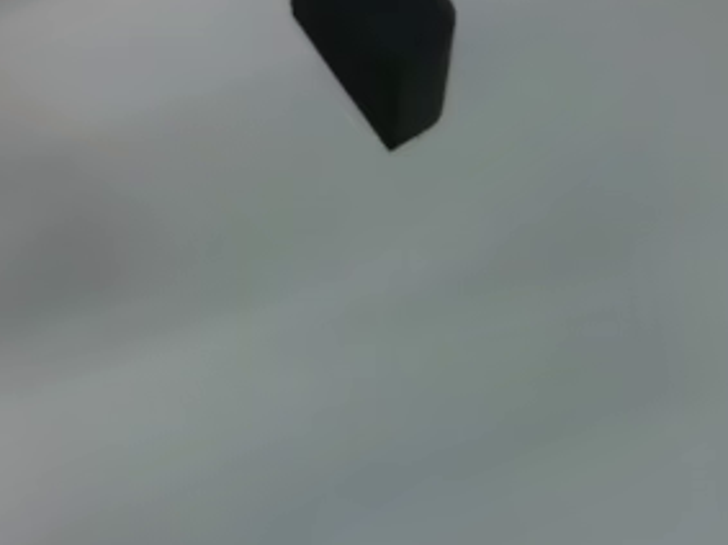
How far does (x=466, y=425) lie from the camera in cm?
21.9

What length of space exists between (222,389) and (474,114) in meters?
0.060

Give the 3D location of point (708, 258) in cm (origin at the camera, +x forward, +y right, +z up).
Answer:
(22.7, 5.1, 0.2)

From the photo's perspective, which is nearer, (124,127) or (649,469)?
(649,469)

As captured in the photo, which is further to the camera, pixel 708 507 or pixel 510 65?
pixel 510 65

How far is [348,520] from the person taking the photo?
0.215 meters

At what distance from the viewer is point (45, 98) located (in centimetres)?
26.4

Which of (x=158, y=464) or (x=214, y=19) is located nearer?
(x=158, y=464)

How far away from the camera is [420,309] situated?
231 millimetres

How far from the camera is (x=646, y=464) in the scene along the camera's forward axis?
0.211 metres

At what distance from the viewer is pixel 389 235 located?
239 mm

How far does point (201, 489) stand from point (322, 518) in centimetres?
1.9

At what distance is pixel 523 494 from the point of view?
0.212 m

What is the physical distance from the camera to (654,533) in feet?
0.676

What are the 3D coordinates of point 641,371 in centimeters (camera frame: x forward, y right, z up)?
(21.9, 4.0, -1.4)

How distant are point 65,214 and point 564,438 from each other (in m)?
0.089

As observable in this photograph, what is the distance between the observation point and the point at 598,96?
247 millimetres

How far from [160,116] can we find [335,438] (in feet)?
0.222

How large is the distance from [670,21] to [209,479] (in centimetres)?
10.4

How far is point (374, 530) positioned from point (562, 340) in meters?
0.039

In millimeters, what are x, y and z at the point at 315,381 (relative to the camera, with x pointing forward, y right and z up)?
(228, -7, -16)
